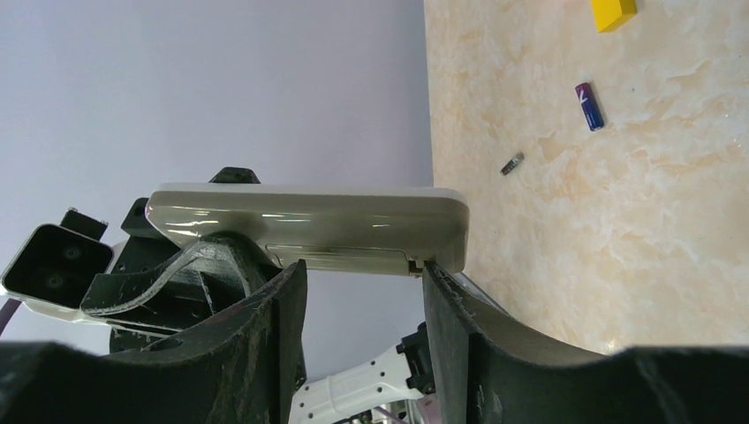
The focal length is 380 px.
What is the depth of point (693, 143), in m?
0.258
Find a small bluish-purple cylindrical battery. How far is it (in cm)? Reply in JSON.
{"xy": [586, 97], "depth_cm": 33.2}
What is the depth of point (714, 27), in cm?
23.6
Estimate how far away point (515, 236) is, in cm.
48.9
